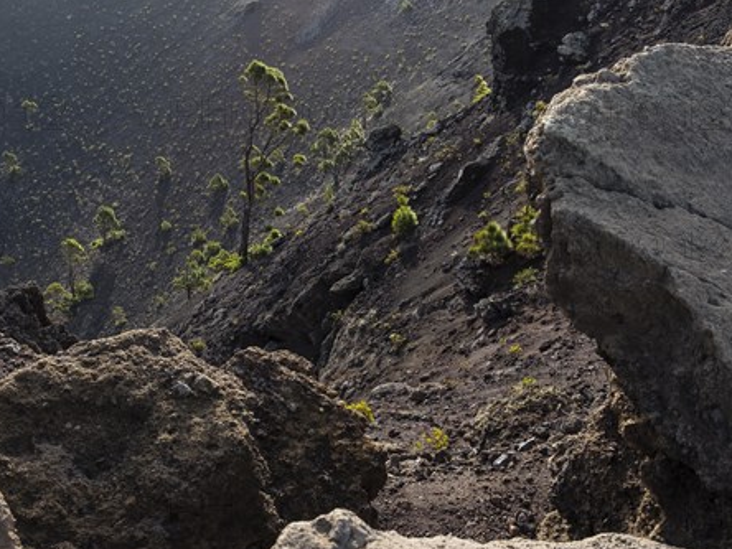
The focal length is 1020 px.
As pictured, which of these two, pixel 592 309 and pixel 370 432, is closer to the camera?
pixel 592 309

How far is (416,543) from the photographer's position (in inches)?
250

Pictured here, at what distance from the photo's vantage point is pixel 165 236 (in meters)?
77.5

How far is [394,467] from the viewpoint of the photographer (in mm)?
16121

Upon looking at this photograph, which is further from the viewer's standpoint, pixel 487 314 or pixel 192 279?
pixel 192 279

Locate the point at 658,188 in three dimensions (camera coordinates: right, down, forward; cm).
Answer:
(238, -70, 843)

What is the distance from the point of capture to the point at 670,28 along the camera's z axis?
32.6 metres

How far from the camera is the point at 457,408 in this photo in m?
19.5

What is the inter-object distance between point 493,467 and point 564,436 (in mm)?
1148

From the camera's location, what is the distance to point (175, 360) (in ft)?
33.9

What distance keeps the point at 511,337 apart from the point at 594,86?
45.4ft

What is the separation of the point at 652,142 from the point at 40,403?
6.17 m

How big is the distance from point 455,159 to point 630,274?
98.7 feet

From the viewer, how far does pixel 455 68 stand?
235 feet

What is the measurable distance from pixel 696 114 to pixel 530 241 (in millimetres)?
16761

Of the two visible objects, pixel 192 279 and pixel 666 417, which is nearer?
pixel 666 417

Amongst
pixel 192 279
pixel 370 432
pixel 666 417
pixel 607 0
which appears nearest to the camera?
pixel 666 417

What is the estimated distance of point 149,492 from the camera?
924 centimetres

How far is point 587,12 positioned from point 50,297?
165 feet

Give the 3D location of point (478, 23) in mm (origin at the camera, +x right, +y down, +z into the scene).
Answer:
(8639, -19202, 79080)

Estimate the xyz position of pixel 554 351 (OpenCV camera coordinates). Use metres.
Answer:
(3.65, 1.50, 19.90)

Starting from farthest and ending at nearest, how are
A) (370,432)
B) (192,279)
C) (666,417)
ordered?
(192,279) → (370,432) → (666,417)

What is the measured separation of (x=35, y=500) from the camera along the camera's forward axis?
29.7 ft
